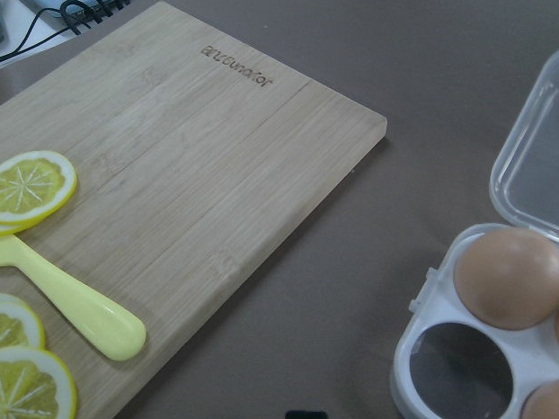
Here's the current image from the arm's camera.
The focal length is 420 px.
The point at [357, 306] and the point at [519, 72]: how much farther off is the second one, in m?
0.082

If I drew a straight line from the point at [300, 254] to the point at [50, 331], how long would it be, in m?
0.139

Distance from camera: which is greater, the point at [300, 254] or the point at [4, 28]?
point at [4, 28]

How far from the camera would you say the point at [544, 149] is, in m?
0.268

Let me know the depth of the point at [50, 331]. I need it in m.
0.214

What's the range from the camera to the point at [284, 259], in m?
0.245

